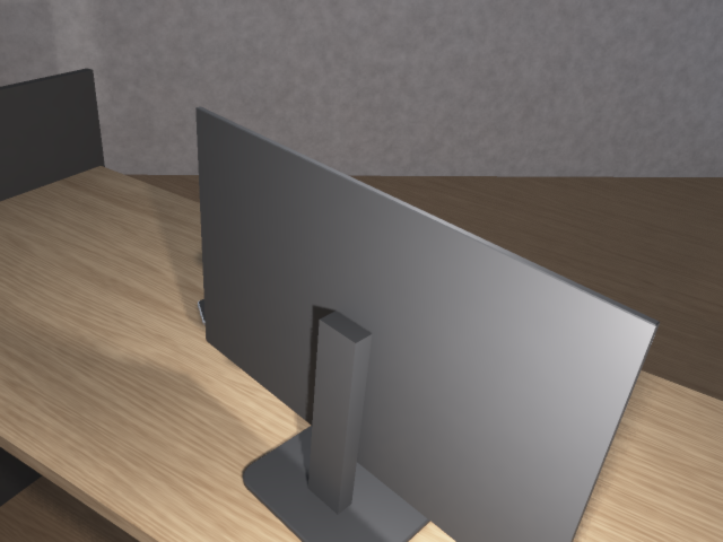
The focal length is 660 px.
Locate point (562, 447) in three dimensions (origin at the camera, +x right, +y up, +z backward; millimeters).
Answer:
(174, -153, -571)

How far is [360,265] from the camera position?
67.7 centimetres

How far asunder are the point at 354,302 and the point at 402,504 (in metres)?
0.307

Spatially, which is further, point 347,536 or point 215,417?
point 215,417

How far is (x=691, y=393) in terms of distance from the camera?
3.619 feet

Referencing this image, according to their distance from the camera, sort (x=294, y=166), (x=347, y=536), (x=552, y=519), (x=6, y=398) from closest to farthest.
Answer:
(x=552, y=519)
(x=294, y=166)
(x=347, y=536)
(x=6, y=398)

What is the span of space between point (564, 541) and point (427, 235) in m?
0.309

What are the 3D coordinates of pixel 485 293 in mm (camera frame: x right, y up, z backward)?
(108, -19, -574)

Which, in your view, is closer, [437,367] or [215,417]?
[437,367]

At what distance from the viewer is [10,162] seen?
4.774 feet

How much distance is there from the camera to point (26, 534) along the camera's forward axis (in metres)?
1.701

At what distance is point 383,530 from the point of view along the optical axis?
80.9 cm

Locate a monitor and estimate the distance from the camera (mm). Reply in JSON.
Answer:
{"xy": [404, 356], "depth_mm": 675}

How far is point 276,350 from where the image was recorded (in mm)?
847

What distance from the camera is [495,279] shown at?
56.1 cm

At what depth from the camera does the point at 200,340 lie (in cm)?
110.9

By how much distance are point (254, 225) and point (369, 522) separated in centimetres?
39.3

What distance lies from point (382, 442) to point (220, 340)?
1.020 feet
